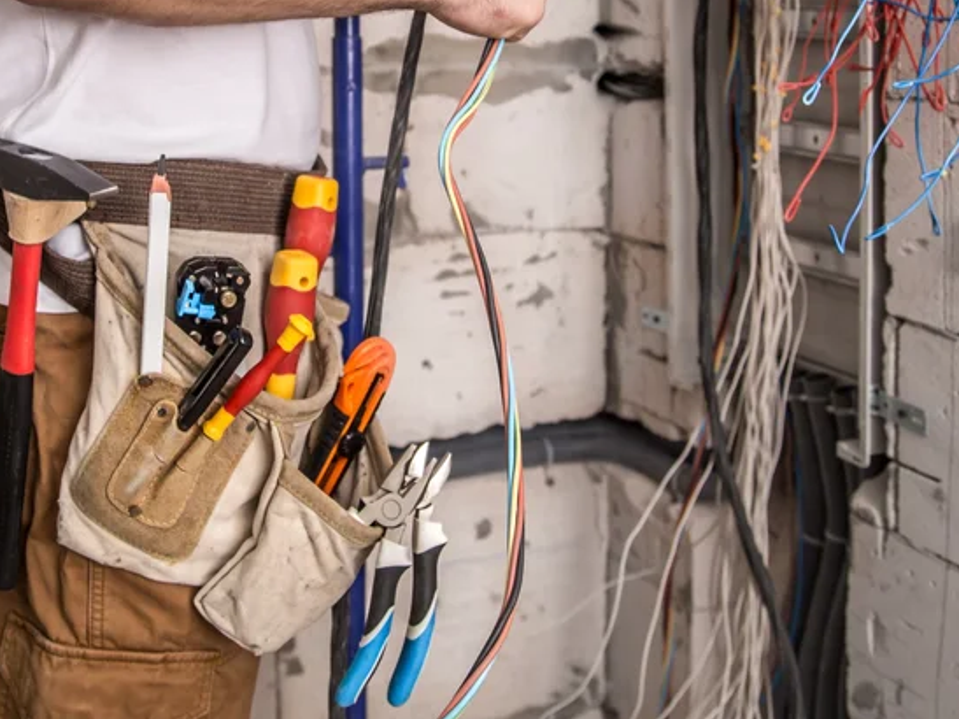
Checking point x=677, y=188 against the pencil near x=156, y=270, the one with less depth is the pencil near x=156, y=270.
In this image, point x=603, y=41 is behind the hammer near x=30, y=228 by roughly seventy-seven centimetres.
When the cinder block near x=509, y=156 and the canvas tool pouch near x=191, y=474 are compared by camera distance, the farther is the cinder block.
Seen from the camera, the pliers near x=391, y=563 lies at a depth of one hundred thirty-six centimetres.
